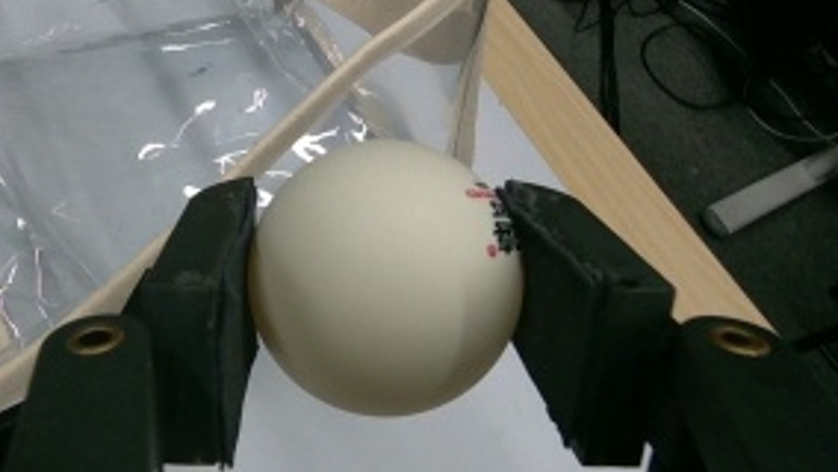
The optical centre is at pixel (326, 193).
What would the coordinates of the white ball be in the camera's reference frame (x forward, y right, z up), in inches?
[3.2, 0.3, -0.4]
